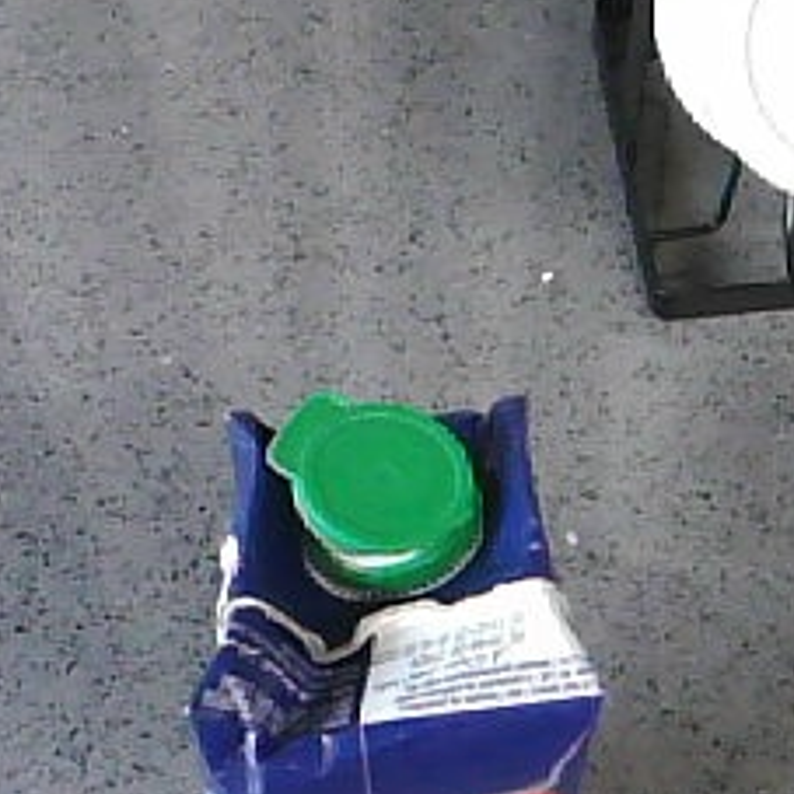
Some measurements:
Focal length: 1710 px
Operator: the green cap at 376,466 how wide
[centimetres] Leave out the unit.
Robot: 3.0
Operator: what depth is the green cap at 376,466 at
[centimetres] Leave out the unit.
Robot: 29.3
